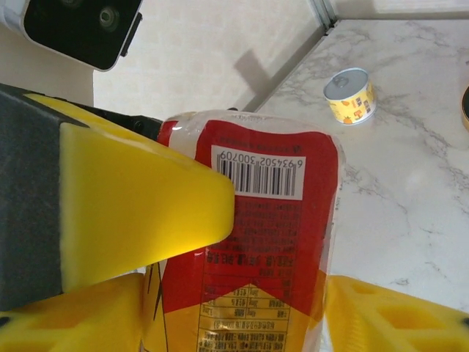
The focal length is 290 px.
To bring the tool in line with the short yellow cup at (351, 96), nudge it right.
The remaining forward travel before the fingers are even with the short yellow cup at (351, 96) is 0.405 m.
